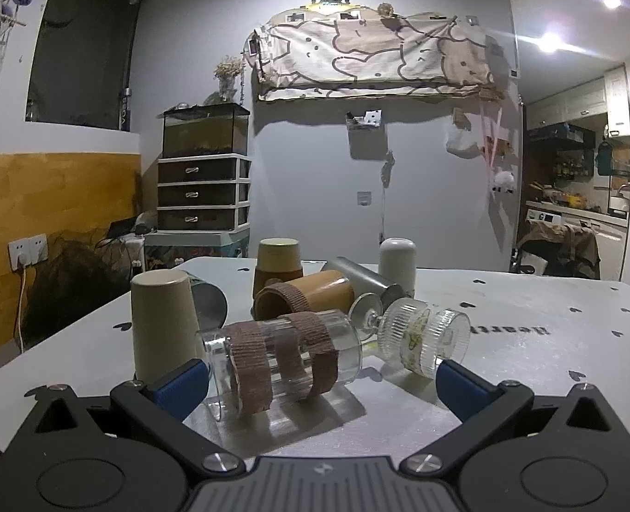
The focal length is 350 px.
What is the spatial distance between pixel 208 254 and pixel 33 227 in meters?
0.648

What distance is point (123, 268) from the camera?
112.9 cm

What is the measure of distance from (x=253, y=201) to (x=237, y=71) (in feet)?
1.865

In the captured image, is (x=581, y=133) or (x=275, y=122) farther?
(x=581, y=133)

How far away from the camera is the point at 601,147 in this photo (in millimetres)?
2212

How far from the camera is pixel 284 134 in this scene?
1.372 metres

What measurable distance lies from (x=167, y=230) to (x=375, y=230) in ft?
2.770

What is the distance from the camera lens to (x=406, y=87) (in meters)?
1.233

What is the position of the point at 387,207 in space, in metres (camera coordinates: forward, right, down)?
(1.384, 0.296, -0.199)

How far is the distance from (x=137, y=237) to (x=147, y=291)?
1129 millimetres

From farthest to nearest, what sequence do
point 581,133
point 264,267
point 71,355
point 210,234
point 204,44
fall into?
point 581,133, point 204,44, point 210,234, point 264,267, point 71,355

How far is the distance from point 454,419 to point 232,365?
19.6 centimetres

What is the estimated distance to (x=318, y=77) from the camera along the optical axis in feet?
4.151

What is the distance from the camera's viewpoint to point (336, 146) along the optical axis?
135.7 centimetres

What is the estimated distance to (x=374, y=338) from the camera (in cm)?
42.3

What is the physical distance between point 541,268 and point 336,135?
3.414 ft

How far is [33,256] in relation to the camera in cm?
83.9

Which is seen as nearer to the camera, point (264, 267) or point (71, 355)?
point (71, 355)

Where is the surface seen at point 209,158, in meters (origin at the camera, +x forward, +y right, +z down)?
(1.209, -0.391, -0.367)

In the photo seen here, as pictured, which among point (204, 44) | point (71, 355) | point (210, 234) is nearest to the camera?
point (71, 355)

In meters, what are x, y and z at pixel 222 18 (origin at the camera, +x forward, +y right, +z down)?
(1.284, -0.433, -1.115)

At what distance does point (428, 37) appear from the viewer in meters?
1.181
